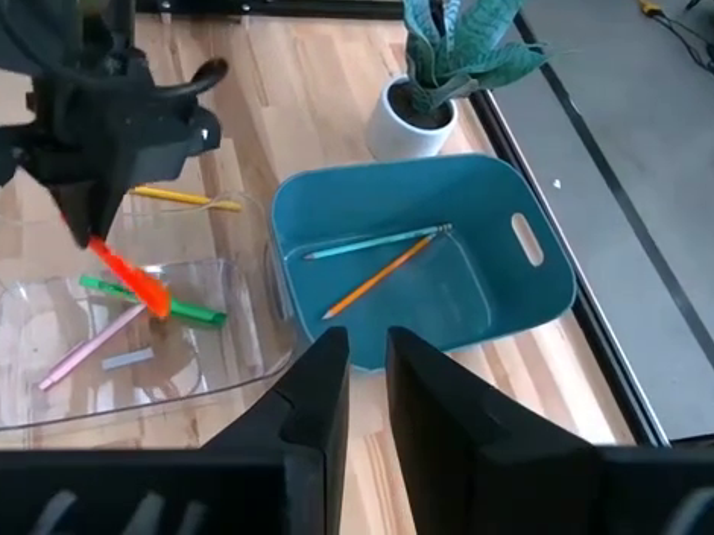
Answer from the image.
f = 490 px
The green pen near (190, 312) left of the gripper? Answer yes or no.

Yes

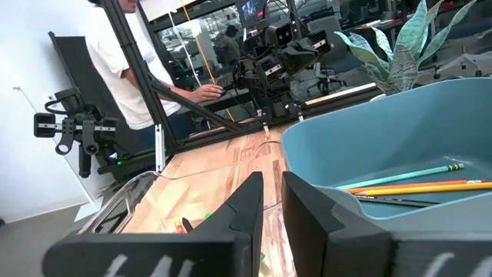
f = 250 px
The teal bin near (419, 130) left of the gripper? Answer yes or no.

No

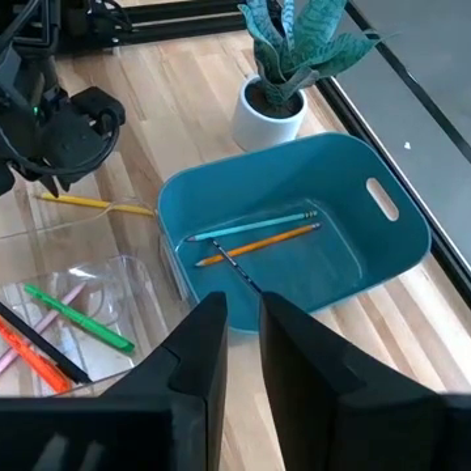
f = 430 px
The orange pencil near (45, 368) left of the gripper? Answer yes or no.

Yes

